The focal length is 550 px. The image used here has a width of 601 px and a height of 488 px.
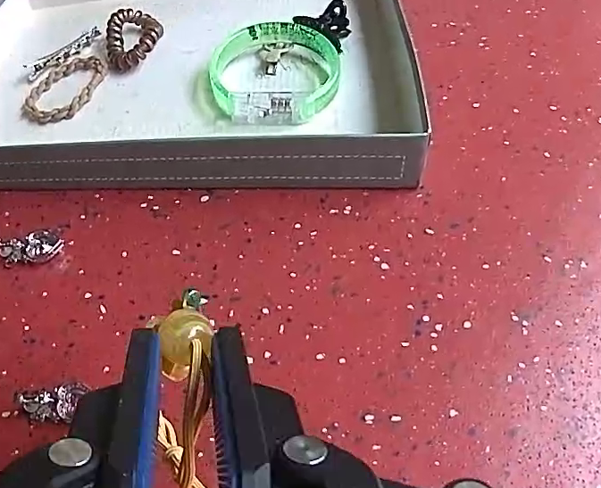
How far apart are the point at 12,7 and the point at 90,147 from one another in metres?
0.219

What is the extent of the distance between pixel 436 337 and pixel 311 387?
56mm

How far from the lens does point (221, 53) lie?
301mm

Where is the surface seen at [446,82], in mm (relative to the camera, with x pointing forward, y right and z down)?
(316, 91, -95)

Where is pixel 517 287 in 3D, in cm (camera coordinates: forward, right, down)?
(23.4, 9.9, 2.0)

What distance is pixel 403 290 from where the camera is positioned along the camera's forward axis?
23.6cm

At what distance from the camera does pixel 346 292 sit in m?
0.236

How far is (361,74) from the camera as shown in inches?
12.31

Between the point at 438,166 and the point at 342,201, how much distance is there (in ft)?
0.183

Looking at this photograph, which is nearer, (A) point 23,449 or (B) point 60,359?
(A) point 23,449

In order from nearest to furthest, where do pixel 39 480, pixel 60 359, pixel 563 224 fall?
pixel 39 480
pixel 60 359
pixel 563 224

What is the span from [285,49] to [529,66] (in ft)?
0.527

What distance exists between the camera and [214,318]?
22.9cm

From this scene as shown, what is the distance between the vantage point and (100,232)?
10.08 inches

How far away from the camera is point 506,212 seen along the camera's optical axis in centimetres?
25.8

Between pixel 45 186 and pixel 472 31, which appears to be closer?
pixel 45 186

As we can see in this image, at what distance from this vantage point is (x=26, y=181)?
0.869ft

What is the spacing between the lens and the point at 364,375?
21.4cm

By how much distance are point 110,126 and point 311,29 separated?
0.131 m

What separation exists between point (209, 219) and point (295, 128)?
0.070m

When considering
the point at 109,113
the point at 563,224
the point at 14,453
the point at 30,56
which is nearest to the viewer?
the point at 14,453

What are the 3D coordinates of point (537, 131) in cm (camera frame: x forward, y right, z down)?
(29.0, 13.8, -6.0)

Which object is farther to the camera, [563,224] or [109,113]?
[109,113]
